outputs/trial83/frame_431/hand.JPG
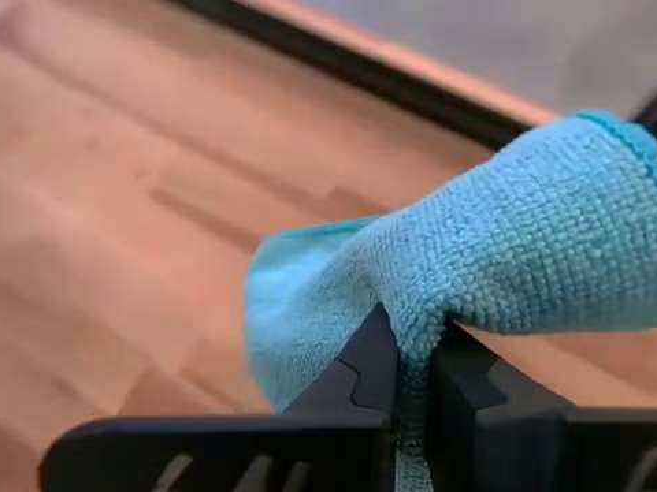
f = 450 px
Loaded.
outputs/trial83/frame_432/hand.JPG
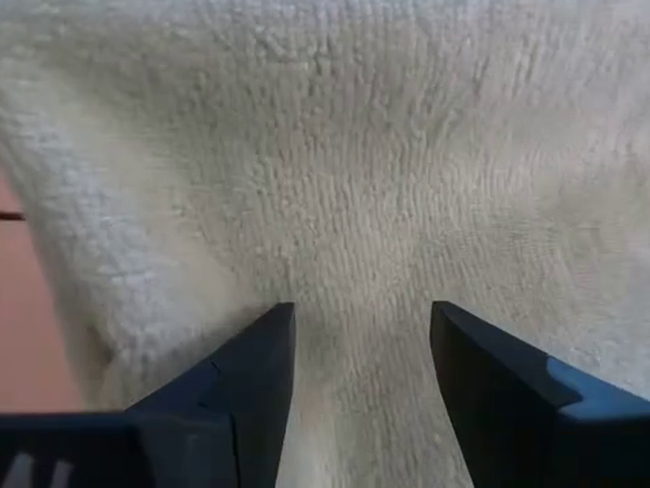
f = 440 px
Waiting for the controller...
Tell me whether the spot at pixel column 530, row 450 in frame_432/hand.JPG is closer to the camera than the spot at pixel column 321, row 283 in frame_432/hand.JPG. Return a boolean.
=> True
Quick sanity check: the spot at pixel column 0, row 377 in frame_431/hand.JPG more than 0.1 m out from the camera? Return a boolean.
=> True
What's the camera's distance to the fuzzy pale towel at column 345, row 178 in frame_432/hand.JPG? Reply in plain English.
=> Depth: 0.125 m.
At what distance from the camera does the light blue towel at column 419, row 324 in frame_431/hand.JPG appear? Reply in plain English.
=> That's 0.086 m.
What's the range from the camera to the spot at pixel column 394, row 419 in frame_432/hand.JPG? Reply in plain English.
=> The spot at pixel column 394, row 419 in frame_432/hand.JPG sits about 0.131 m away.
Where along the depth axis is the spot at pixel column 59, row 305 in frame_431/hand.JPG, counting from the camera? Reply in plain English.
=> It's 0.325 m away.
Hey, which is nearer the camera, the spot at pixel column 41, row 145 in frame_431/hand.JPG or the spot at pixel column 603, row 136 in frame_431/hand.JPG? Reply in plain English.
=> The spot at pixel column 603, row 136 in frame_431/hand.JPG.
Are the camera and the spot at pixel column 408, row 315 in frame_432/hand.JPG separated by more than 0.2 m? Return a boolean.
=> False
